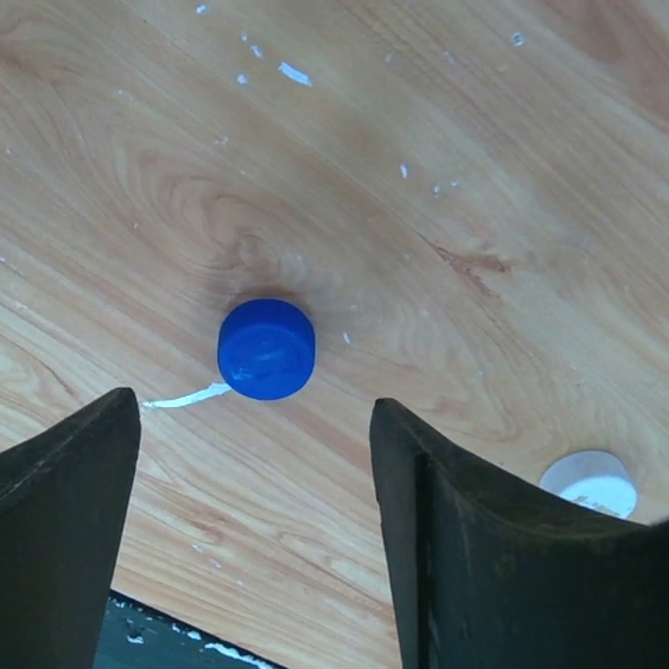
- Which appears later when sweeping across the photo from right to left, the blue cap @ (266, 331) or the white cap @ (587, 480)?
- The blue cap
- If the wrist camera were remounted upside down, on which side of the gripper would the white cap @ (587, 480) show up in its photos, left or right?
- Left
